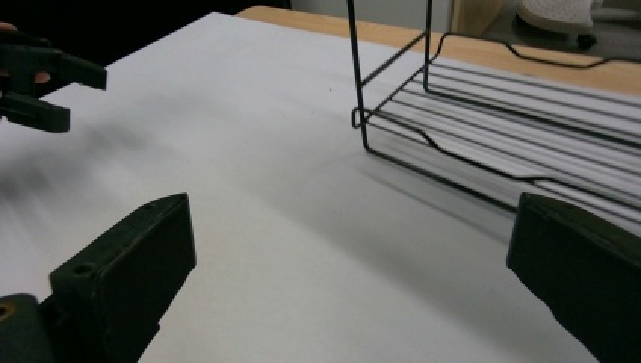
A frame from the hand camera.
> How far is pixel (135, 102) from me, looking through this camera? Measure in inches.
Approximately 17.0 in.
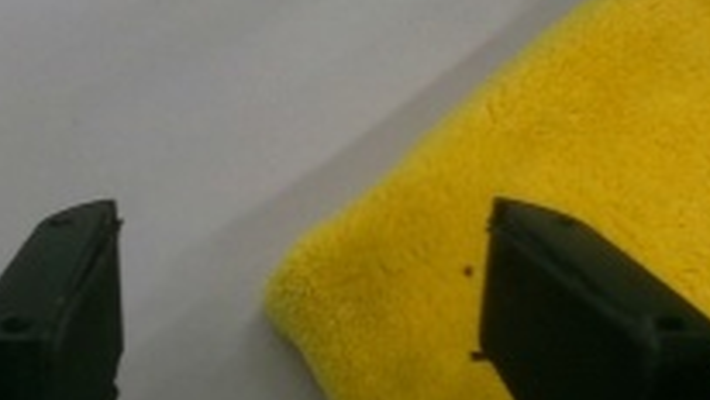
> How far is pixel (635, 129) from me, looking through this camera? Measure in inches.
Approximately 6.9 in.
